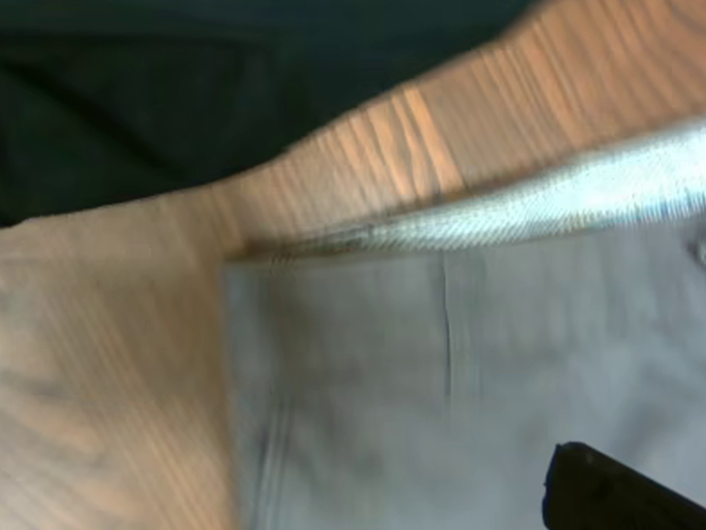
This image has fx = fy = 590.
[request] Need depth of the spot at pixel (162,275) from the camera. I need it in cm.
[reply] 20.1
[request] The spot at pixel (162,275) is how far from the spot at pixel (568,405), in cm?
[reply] 15.9
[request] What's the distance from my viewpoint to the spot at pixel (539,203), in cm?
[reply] 22.5
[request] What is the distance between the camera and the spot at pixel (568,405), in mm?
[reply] 233
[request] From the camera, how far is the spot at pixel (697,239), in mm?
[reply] 238
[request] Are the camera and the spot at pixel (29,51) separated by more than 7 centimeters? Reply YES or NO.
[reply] YES
